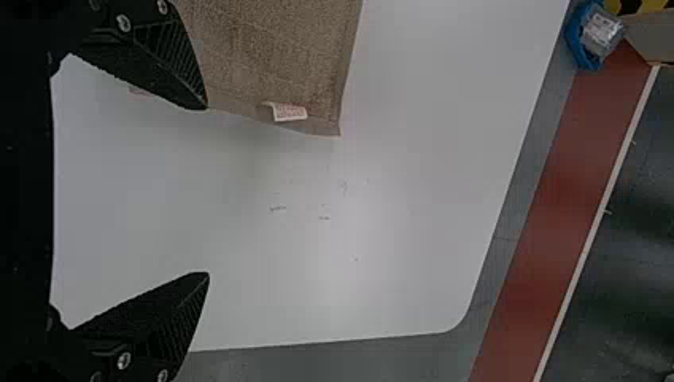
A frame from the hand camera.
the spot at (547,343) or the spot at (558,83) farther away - The spot at (547,343).
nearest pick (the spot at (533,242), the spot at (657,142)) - The spot at (533,242).
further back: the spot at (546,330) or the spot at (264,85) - The spot at (546,330).
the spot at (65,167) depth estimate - 0.23 meters.
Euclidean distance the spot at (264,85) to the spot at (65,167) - 0.15 meters.
